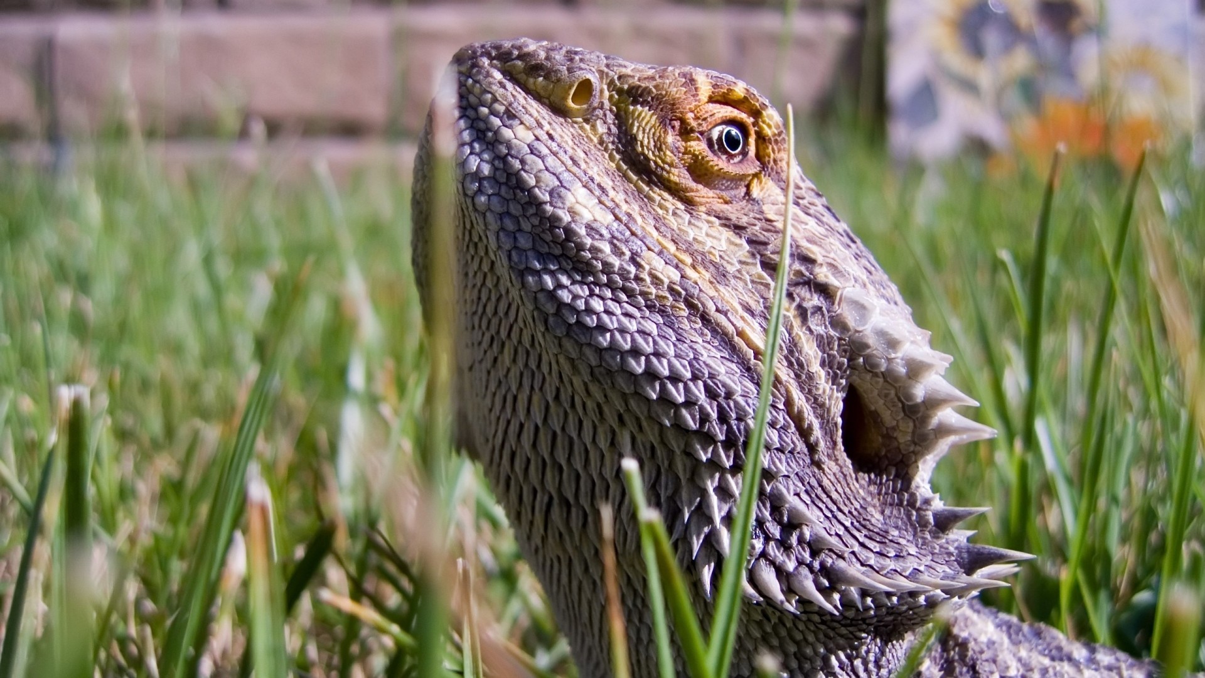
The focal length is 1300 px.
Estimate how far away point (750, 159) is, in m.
0.32
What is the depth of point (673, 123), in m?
0.31
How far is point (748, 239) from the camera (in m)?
0.31
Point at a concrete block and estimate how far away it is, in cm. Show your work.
Position in the image: (224, 73)
Edges: (56, 73), (388, 70)
Size in pixels = √((388 − 56)² + (73 − 70)²) = 332 px
Actual size ≈ 29.0 cm
Depth = focal length × actual size ÷ size in pixels = 1300 × 29.0 ÷ 332 = 113.6 cm
